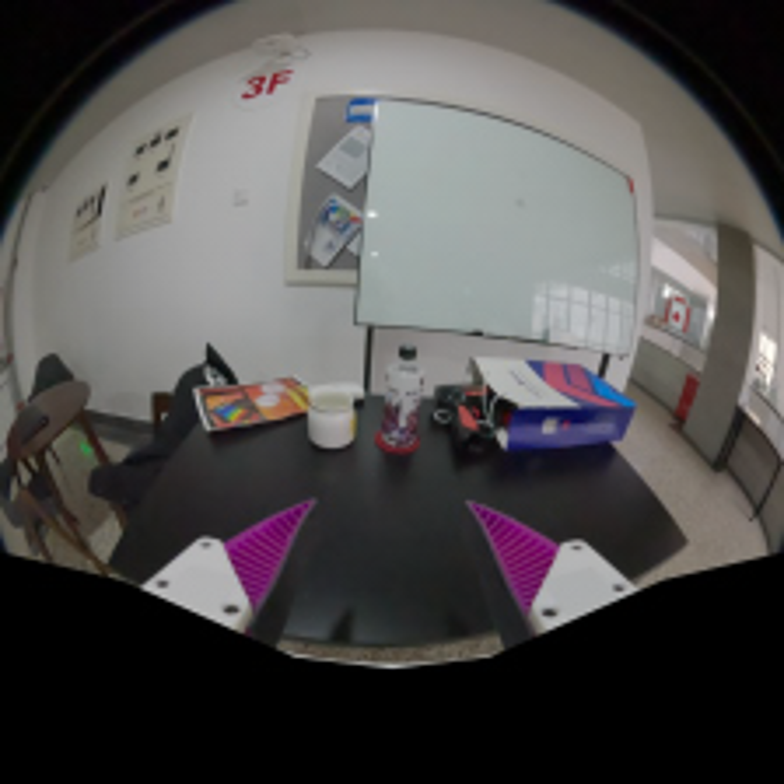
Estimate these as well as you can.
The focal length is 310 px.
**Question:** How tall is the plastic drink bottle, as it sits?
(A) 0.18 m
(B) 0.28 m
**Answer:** A

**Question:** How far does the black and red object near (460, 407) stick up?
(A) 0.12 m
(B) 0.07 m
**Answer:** B

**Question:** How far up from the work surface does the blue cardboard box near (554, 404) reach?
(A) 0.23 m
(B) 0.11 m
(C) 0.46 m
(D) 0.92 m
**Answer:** B

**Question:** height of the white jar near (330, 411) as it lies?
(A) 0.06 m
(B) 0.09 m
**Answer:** B

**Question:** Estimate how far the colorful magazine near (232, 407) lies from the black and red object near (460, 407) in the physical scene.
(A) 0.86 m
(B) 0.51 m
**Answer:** B

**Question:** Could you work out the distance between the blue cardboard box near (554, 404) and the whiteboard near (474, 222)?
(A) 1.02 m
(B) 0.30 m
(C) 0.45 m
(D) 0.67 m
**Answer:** D

